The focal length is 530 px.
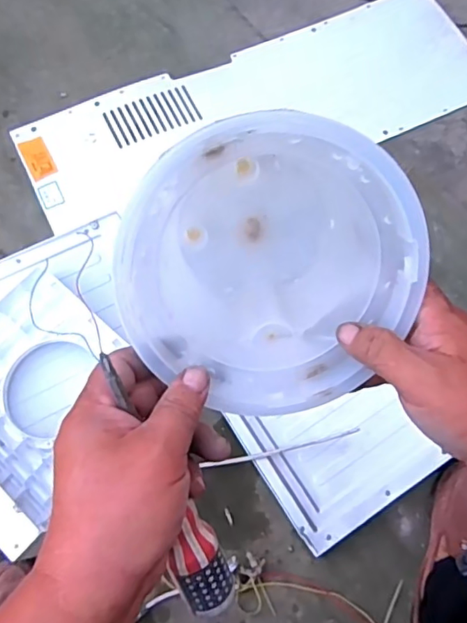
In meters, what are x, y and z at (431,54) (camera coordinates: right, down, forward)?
(0.365, -0.475, 0.963)

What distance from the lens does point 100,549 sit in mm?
243

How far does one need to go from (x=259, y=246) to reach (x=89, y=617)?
266mm

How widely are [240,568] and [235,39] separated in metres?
0.892

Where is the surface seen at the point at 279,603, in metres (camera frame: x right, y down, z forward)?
(0.063, 0.390, 0.703)

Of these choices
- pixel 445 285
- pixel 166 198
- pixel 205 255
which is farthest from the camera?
pixel 445 285

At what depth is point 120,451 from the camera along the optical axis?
10.24 inches

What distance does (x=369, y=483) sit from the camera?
71.2 centimetres

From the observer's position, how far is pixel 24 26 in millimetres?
959

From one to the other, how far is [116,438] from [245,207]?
207 millimetres

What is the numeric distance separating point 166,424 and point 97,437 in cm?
3.5

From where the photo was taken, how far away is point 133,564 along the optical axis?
0.246 meters

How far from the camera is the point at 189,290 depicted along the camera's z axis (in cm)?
40.5

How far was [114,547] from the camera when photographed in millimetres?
244

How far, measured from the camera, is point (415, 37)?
3.175 feet

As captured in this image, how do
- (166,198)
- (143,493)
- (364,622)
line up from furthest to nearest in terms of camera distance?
(364,622) > (166,198) > (143,493)

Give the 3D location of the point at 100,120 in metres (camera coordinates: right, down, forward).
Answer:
(-0.229, -0.330, 0.919)

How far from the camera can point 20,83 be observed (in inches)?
36.87

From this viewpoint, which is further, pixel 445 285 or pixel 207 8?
pixel 207 8

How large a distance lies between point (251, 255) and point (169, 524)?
21.6cm

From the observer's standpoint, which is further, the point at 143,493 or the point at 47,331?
the point at 47,331

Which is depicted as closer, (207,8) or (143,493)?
(143,493)

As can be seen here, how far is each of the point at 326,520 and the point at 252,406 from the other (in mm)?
455
